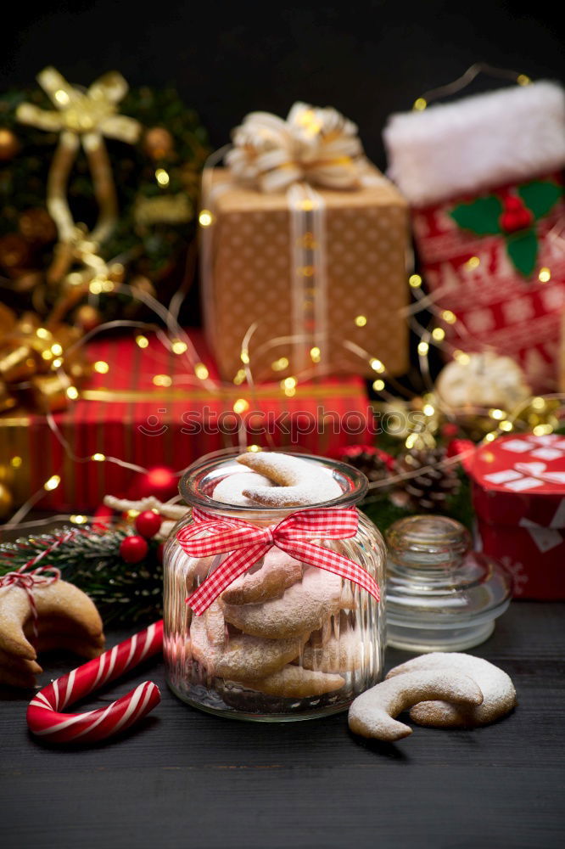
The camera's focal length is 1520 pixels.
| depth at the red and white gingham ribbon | 73 cm |
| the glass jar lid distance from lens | 81 cm |
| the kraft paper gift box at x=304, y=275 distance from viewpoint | 104 cm |
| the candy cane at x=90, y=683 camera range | 76 cm |
